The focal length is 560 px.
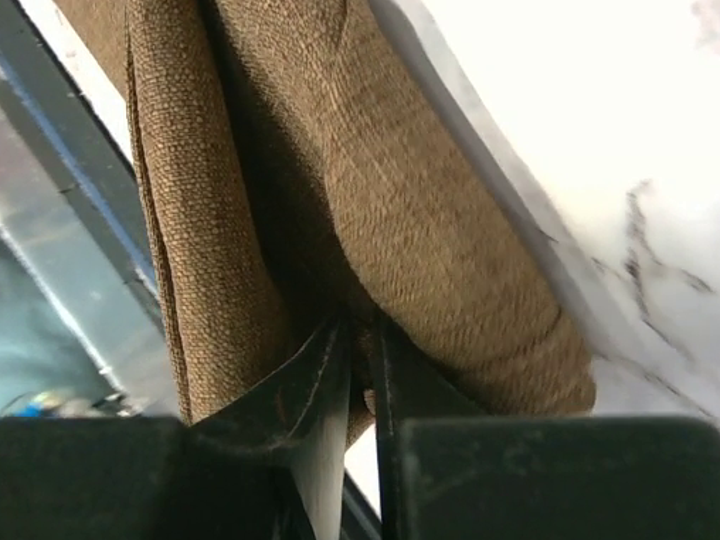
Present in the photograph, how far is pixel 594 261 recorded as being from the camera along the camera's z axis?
9.5cm

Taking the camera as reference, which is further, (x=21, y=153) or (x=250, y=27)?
(x=21, y=153)

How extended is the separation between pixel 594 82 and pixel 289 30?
2.04 inches

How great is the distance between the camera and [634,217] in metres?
0.085

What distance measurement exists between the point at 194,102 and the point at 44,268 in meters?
0.590

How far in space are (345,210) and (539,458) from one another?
73 mm

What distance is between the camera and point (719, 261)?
0.259 ft

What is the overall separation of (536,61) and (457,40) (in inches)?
0.58

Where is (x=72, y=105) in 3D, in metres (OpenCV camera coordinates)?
(-0.133, -0.076, 0.260)

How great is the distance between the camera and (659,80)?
71mm

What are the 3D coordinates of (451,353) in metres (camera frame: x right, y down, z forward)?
(0.017, 0.015, 0.102)

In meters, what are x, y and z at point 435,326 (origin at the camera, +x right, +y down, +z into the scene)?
(0.014, 0.010, 0.100)

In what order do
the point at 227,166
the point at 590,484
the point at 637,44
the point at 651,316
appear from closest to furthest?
the point at 590,484
the point at 637,44
the point at 651,316
the point at 227,166

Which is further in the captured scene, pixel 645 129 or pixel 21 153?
pixel 21 153

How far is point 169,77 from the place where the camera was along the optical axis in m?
0.111

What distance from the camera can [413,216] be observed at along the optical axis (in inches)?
3.72

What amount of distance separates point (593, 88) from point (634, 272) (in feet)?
0.105

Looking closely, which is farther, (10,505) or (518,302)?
(518,302)

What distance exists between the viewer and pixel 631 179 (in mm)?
82

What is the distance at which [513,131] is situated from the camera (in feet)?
0.302

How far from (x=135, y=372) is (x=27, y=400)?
0.395 m

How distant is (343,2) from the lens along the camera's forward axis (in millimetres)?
94

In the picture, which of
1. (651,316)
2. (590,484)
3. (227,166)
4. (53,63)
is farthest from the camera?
(53,63)
